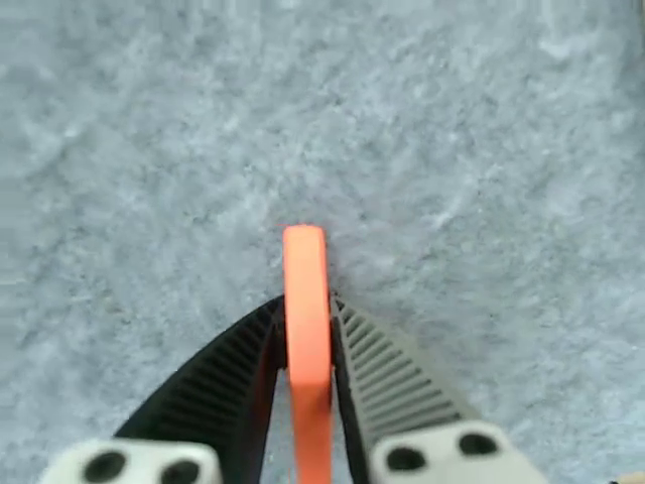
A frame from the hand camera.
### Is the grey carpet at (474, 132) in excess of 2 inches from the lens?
yes

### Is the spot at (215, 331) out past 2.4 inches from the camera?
yes

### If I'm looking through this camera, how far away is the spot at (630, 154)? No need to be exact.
about 4 inches

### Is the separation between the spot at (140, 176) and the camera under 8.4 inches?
yes

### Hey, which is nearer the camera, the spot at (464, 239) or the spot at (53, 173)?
the spot at (53, 173)

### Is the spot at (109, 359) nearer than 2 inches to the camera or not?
no

